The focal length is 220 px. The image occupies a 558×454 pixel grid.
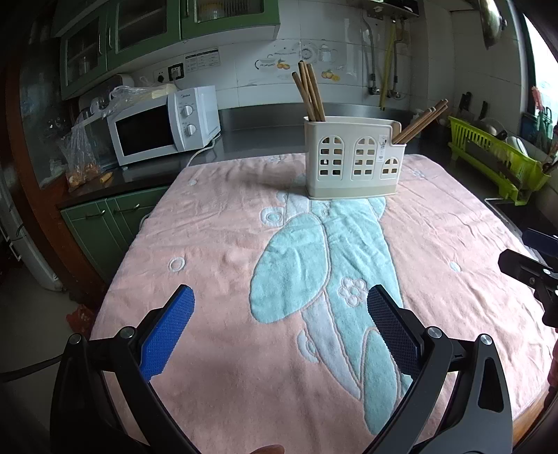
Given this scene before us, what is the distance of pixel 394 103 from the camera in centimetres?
96.5

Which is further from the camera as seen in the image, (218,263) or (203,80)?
(203,80)

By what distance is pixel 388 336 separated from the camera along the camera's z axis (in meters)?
0.080

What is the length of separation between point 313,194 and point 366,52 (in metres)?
1.024

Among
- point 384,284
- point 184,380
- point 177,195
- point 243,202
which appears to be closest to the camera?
point 184,380

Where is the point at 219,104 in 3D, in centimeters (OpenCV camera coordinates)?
(-31.7, -61.9, 94.9)

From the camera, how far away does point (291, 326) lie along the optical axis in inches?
8.01

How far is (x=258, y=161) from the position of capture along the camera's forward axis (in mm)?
567

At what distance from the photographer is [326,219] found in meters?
0.344

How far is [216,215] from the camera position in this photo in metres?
0.365

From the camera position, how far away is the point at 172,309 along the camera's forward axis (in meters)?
0.084

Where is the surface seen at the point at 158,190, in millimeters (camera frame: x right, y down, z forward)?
(-413, -118, 634)

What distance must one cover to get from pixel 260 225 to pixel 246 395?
9.67 inches

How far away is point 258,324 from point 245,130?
39.03 inches

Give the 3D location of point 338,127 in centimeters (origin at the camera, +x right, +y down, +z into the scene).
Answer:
(9.2, -15.7, 31.2)

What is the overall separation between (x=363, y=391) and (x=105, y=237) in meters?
1.048

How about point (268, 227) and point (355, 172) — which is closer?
point (268, 227)

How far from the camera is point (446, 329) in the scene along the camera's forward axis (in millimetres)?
169

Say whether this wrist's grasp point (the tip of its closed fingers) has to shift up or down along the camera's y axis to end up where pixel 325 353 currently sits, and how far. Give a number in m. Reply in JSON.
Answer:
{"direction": "down", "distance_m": 0.088}

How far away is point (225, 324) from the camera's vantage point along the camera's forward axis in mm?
205

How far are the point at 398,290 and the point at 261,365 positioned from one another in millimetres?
179

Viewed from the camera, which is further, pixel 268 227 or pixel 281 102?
pixel 281 102

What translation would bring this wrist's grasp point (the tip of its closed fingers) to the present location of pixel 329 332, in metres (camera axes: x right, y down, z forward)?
(0.049, 0.073, 0.065)

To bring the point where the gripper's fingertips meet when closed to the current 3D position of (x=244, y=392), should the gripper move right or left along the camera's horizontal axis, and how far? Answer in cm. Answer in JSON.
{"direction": "left", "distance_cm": 3.2}

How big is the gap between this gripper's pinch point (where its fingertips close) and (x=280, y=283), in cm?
12.2

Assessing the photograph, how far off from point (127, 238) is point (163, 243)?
62.9 cm

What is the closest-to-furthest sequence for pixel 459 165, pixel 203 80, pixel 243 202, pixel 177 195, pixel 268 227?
pixel 268 227 < pixel 243 202 < pixel 177 195 < pixel 459 165 < pixel 203 80
